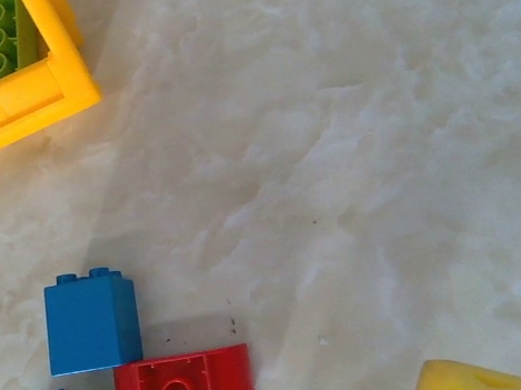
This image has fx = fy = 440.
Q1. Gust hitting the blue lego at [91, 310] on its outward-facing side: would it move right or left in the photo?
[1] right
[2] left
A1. [1]

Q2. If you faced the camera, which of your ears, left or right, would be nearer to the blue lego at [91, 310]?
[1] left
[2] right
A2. [2]

